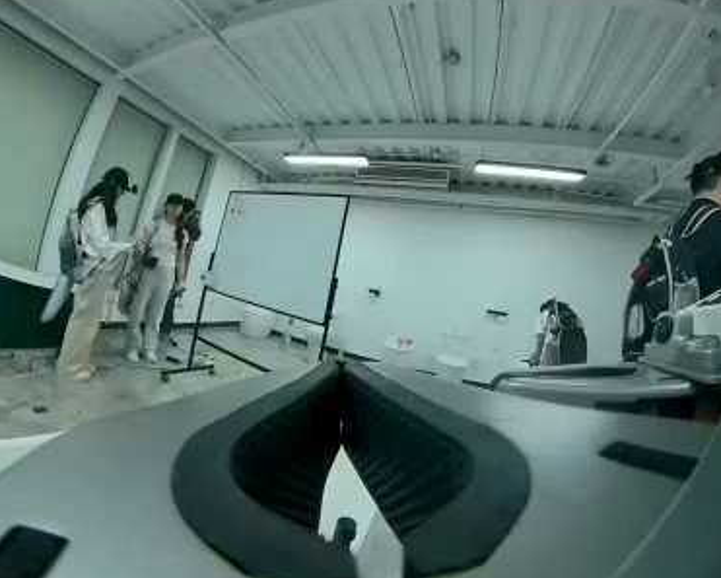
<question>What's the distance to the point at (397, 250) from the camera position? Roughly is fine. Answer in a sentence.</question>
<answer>The camera sees the point at (397, 250) at a depth of 5.70 m.</answer>
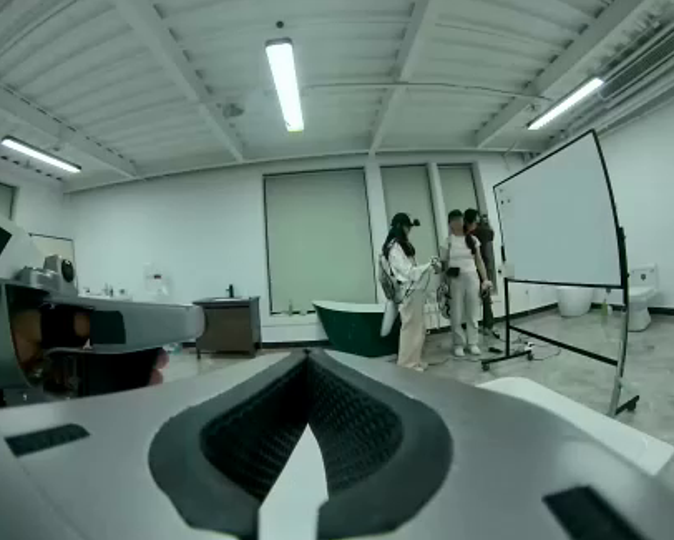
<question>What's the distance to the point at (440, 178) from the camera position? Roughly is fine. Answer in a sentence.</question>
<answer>The camera sees the point at (440, 178) at a depth of 5.24 m.</answer>
